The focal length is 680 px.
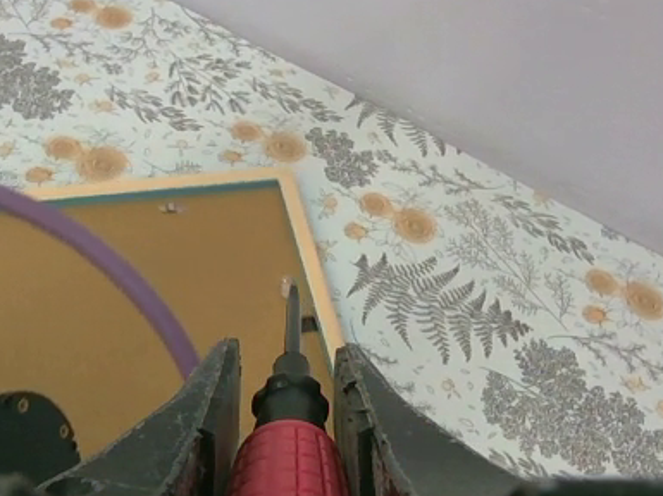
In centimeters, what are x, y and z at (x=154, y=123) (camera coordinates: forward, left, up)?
(65.0, 17.2, 12.0)

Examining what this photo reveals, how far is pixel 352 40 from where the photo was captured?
695mm

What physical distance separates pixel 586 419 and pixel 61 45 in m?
0.615

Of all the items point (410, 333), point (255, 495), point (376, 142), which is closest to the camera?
point (255, 495)

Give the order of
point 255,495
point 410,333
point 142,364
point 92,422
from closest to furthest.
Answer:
point 255,495, point 92,422, point 142,364, point 410,333

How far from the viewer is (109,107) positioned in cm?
65.4

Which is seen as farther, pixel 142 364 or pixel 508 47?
pixel 508 47

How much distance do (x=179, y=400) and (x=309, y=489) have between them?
0.025m

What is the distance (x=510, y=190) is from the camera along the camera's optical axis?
673 millimetres

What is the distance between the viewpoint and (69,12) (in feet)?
2.399

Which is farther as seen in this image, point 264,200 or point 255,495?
point 264,200

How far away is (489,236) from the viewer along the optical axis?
2.073 ft

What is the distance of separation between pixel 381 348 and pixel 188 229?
0.190 meters

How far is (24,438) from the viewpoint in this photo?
210mm

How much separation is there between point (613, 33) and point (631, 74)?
39 millimetres

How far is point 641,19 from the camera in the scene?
546 mm

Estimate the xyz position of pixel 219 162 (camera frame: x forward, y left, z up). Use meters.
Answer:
(0.633, 0.105, 0.079)

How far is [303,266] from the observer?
568mm

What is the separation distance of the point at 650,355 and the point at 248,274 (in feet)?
1.136

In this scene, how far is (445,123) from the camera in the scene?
701mm

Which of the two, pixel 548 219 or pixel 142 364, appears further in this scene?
pixel 548 219

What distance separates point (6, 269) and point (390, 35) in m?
0.414

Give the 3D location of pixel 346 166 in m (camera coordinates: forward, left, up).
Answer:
(0.657, -0.014, 0.078)
